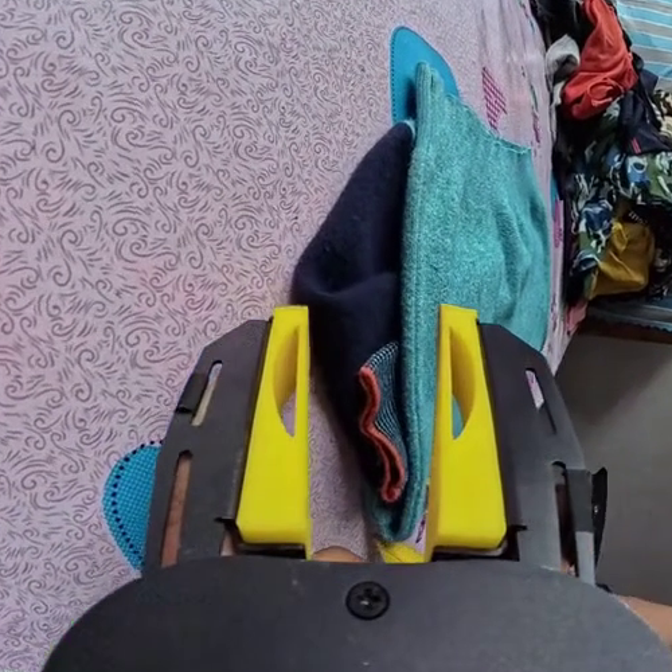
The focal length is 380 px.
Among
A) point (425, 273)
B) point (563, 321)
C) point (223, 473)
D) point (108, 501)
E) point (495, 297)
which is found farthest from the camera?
point (563, 321)

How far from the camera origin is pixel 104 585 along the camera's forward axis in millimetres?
111

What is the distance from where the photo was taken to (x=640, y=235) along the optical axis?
3.016 ft

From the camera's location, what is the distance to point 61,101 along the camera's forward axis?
0.269 feet

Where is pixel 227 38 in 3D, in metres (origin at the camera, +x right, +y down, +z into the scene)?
(-0.044, -0.116, 0.118)

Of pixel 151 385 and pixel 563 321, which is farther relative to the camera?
pixel 563 321

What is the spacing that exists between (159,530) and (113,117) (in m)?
0.117

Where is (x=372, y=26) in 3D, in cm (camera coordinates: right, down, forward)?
(2.1, -18.9, 18.4)

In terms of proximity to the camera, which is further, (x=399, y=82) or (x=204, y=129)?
(x=399, y=82)

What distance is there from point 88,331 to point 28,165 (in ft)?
0.174

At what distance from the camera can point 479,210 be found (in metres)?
0.297

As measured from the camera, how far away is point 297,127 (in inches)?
6.13

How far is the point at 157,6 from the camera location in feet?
0.308

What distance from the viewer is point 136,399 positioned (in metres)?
0.119

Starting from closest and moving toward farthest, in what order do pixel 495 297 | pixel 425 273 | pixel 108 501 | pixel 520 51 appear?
pixel 108 501, pixel 425 273, pixel 495 297, pixel 520 51

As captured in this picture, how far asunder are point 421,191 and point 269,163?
0.094 m

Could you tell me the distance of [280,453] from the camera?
78 mm

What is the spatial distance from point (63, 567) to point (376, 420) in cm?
15.6

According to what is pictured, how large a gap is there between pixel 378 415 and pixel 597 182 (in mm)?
1080

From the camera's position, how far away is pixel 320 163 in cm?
17.1

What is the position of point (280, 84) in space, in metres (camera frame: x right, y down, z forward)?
(-0.026, -0.109, 0.142)

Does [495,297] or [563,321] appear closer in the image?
[495,297]

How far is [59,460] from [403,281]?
0.177 meters
